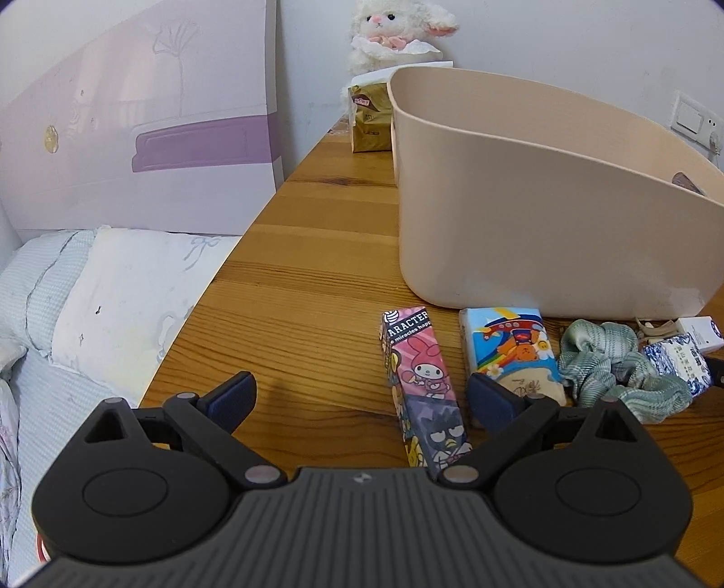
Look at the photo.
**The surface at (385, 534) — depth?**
0.044 meters

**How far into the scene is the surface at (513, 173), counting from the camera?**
0.124 meters

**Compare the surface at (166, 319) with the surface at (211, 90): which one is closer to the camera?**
The surface at (211, 90)

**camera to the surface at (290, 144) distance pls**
0.648 meters

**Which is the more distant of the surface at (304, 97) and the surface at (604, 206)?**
The surface at (304, 97)

